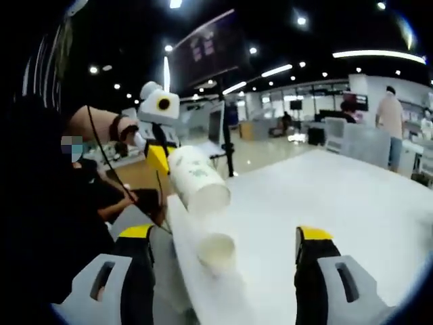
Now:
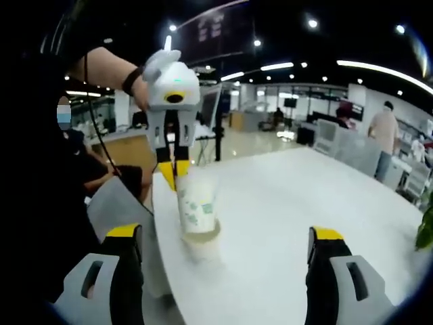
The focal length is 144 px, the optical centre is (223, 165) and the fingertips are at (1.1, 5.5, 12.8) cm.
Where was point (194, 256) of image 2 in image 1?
[212, 270]
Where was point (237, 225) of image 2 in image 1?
[252, 237]
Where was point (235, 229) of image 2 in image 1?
[250, 240]
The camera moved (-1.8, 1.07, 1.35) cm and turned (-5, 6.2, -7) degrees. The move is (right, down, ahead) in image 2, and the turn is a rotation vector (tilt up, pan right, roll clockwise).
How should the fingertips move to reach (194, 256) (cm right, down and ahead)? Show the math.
Match in image 1: (212, 270)
Lens distortion: too large to triangulate
Depth by eye: about 26.6 cm
Right of the camera: about -6.3 cm
Down from the camera: about 20.2 cm
From the fingertips = (right, down, depth) - fingertips = (-6.3, 20.2, 26.6) - (1.1, 5.5, 12.8) = (-7.4, 14.7, 13.8) cm
Would closing now pinch that exact spot? no
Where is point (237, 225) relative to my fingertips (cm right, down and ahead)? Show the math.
Match in image 1: (252, 237)
Lens distortion: small
With the camera's turn undone = (252, 237) rotated by (5, -6.2, 7) degrees = (228, 223)
Shift in x = 228 - 237 = -9 px, too small to triangulate
Depth by eye: about 36.3 cm
Right of the camera: about 3.7 cm
Down from the camera: about 16.2 cm
From the fingertips = (right, down, depth) - fingertips = (3.7, 16.2, 36.3) - (1.1, 5.5, 12.8) = (2.6, 10.7, 23.5) cm
Would closing now pinch that exact spot? no
